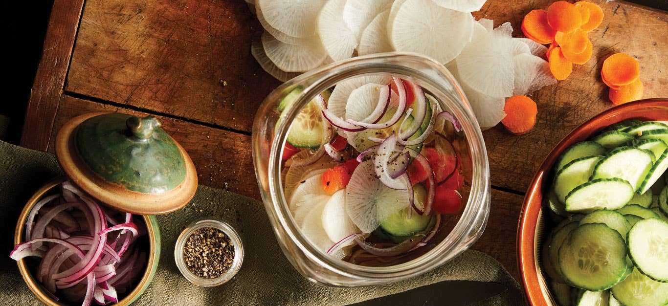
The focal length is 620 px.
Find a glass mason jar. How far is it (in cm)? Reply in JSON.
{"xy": [273, 168], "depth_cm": 37.6}
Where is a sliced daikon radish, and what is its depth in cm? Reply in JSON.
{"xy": [487, 63], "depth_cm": 44.1}
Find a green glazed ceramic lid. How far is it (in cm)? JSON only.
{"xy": [126, 162], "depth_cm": 38.8}
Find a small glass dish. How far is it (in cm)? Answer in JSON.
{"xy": [232, 238], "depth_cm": 45.9}
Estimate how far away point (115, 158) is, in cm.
38.6
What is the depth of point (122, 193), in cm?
39.3
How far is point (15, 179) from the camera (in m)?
0.446
